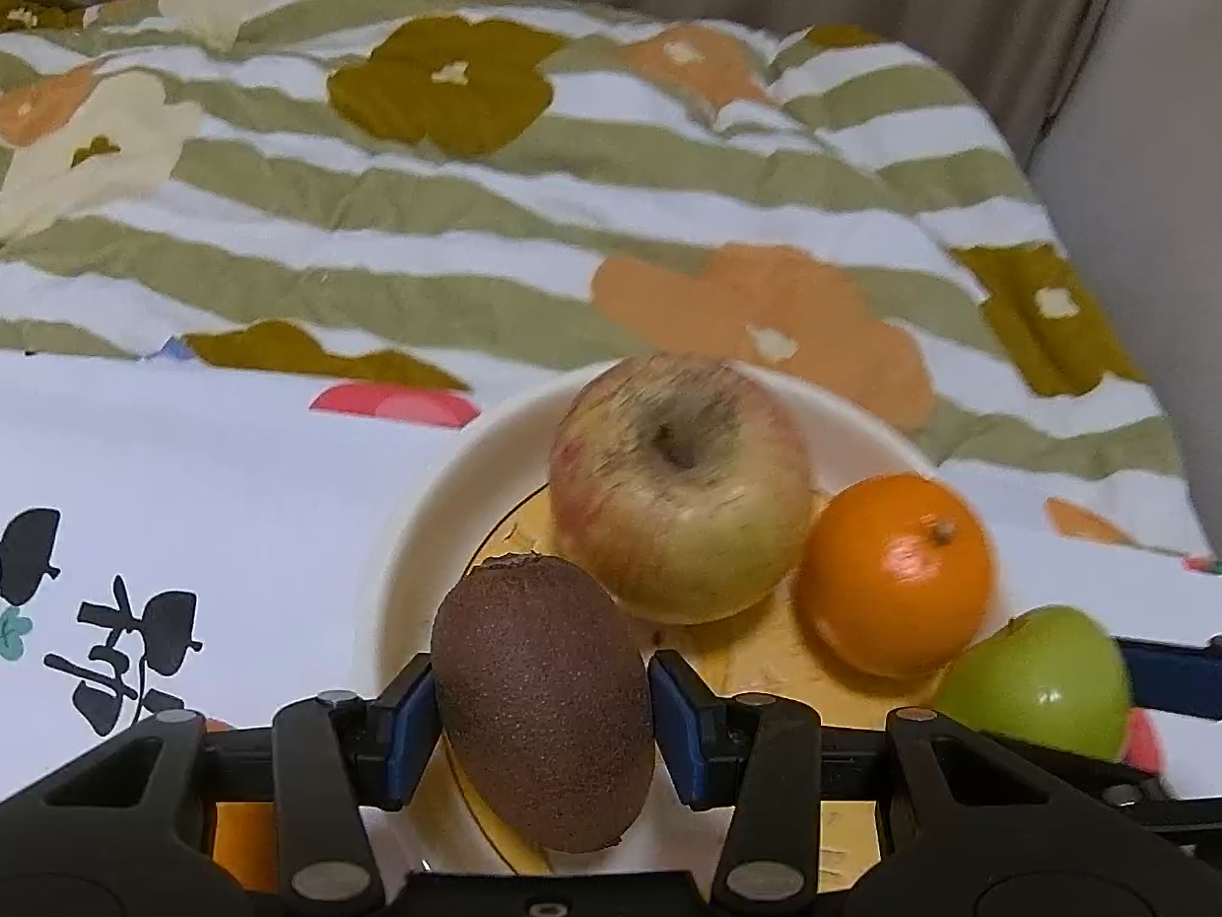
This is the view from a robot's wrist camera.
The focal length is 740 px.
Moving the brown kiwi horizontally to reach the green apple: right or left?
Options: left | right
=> right
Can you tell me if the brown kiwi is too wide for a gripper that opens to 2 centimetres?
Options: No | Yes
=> Yes
